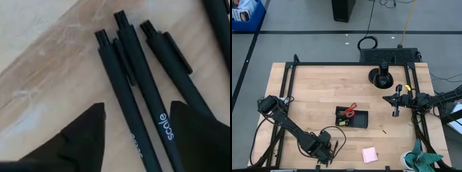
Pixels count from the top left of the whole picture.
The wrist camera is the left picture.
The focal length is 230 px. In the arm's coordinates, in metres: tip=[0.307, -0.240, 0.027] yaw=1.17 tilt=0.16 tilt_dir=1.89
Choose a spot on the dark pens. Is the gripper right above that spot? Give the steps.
Dark pens: at (170, 59)
Where the gripper would land: (125, 89)
Error right in the image ≈ 0.026 m
Error up in the image ≈ 0.018 m
Image right, in the arm's axes = (cos(yaw), sin(yaw)) = (cos(1.17), sin(1.17)) = (0.390, 0.921)
Image up, in the arm's axes = (-sin(yaw), cos(yaw)) = (-0.921, 0.390)
Move = error right × image right + error up × image up = 0.026 × (0.390, 0.921) + 0.018 × (-0.921, 0.390) = (-0.006, 0.031) m
Goal = tip + move = (0.307, -0.240) + (-0.006, 0.031) = (0.301, -0.209) m
Distance to move = √((-0.006)² + 0.031²) = 0.032 m
Lined up (within 0.02 m)? 0.032 ≥ 0.02, so no
